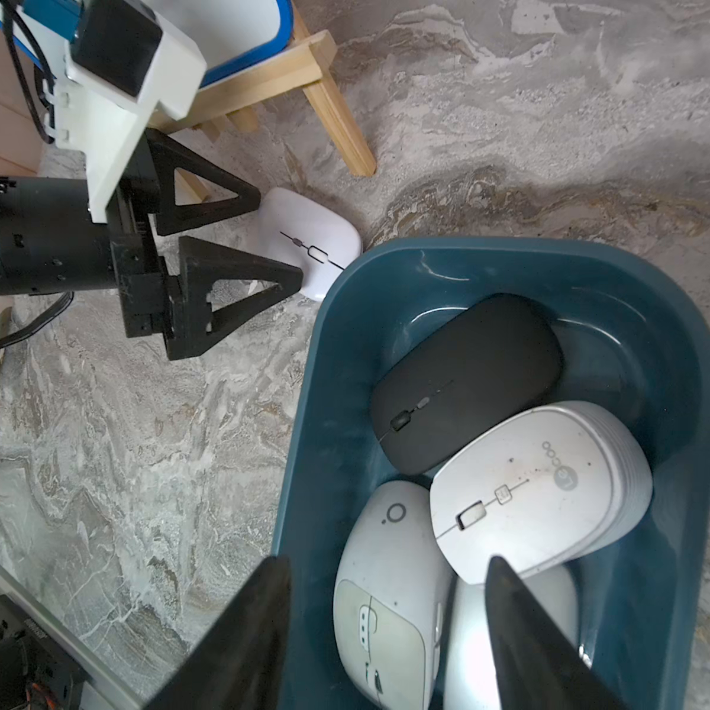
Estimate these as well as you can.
From the viewpoint of the camera, is the white mouse at [535, 486] to the right or left of the storage box at [703, 368]? left
quick one: does the black mouse at [469, 380] move right or left to get to the storage box at [703, 368]? right
Hey, in this wrist-cam shot, is the white mouse at [535, 486] down or up from the storage box at [703, 368]? down
which direction in depth does the black mouse at [469, 380] travel to get to the storage box at [703, 368]: farther from the camera or closer to it? closer
